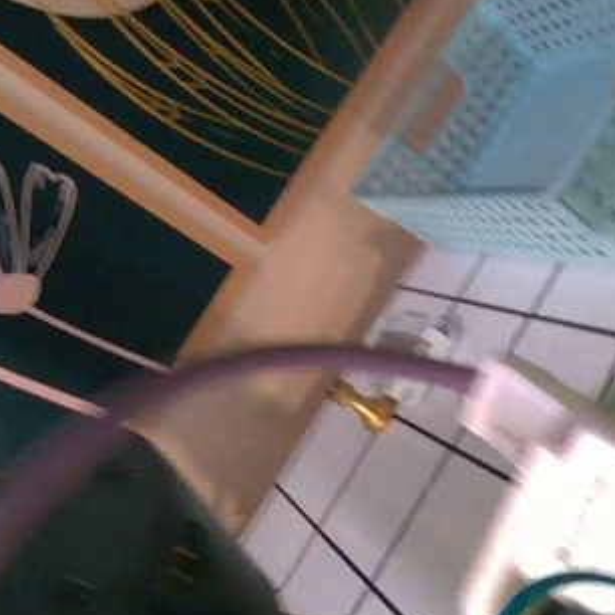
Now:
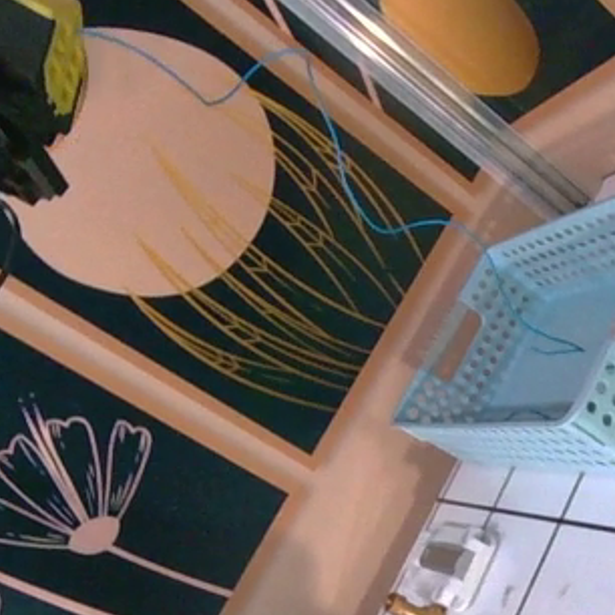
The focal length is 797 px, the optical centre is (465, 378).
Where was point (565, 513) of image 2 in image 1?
[538, 308]
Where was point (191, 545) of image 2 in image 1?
[123, 314]
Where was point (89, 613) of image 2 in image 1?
[8, 378]
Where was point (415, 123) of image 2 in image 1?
out of view
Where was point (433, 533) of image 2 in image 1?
[389, 321]
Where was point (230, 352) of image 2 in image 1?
[168, 96]
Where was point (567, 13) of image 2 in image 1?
out of view
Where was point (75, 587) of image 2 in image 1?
out of view
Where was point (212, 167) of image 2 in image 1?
out of view
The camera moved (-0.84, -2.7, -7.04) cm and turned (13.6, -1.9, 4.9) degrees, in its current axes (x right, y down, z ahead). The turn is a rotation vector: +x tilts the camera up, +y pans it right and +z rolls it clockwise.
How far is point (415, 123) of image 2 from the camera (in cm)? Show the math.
In image 1: out of view, so can't triangulate
Estimated depth: about 86.5 cm
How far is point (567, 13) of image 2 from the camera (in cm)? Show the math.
In image 1: out of view, so can't triangulate
Estimated depth: about 69.5 cm
